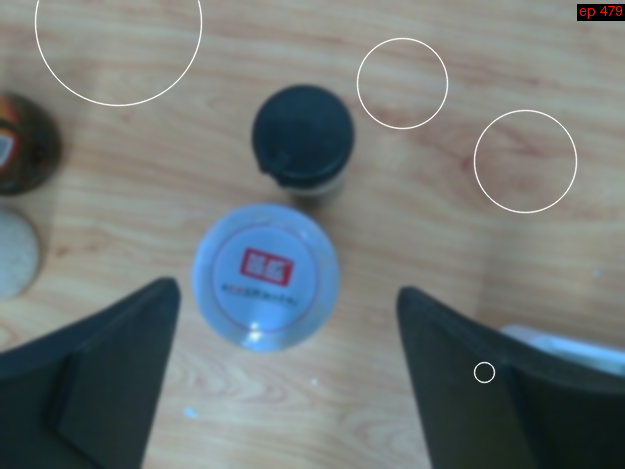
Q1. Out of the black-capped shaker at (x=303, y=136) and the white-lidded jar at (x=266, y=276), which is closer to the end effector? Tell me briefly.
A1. closer: the white-lidded jar

